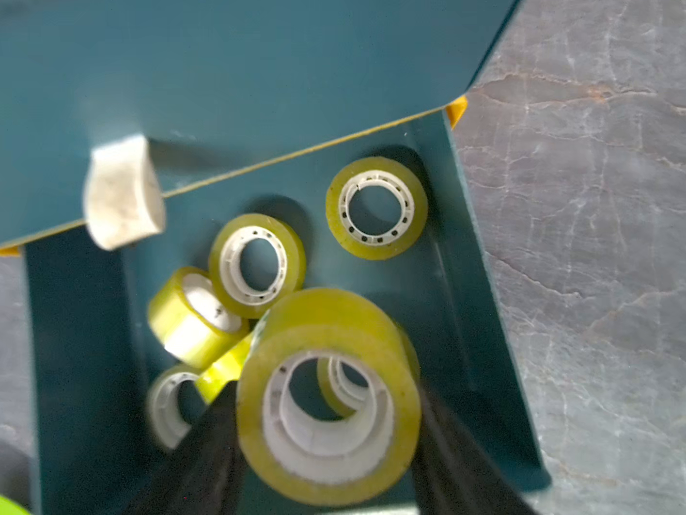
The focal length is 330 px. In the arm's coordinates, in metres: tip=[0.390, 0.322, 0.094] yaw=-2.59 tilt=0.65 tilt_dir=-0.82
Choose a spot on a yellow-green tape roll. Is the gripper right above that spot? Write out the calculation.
Yellow-green tape roll: pixel (323, 463)
Spot straight below the gripper: (325, 402)
Gap right in the image ≈ 0.002 m
Gap up in the image ≈ -0.008 m
Image right, in the arm's axes = (cos(yaw), sin(yaw)) = (cos(-2.59), sin(-2.59)) = (-0.852, -0.524)
Image up, in the arm's axes = (-sin(yaw), cos(yaw)) = (0.524, -0.852)
Move = gap right × image right + gap up × image up = 0.002 × (-0.852, -0.524) + (-0.008) × (0.524, -0.852) = (-0.006, 0.006) m
New position = tip + move = (0.390, 0.322) + (-0.006, 0.006) = (0.384, 0.328) m
Distance to move = √((-0.006)² + 0.006²) = 0.008 m
Lined up (within 0.02 m)? 0.008 < 0.02, so yes
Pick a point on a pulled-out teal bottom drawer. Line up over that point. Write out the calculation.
Pulled-out teal bottom drawer: pixel (101, 356)
Spot straight below the gripper: (325, 402)
Gap right in the image ≈ -0.119 m
Gap up in the image ≈ -0.003 m
Image right, in the arm's axes = (cos(yaw), sin(yaw)) = (cos(-2.59), sin(-2.59)) = (-0.852, -0.524)
Image up, in the arm's axes = (-sin(yaw), cos(yaw)) = (0.524, -0.852)
Move = gap right × image right + gap up × image up = -0.119 × (-0.852, -0.524) + (-0.003) × (0.524, -0.852) = (0.100, 0.065) m
New position = tip + move = (0.390, 0.322) + (0.100, 0.065) = (0.490, 0.387) m
Distance to move = √(0.100² + 0.065²) = 0.119 m
Lined up already (within 0.02 m)? 0.119 ≥ 0.02, so no
